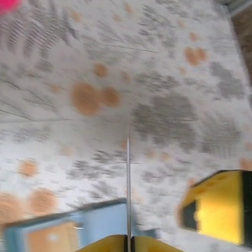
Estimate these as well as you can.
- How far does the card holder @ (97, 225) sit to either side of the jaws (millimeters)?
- left: 30 mm
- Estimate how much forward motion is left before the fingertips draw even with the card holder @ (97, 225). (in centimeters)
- about 18.8 cm
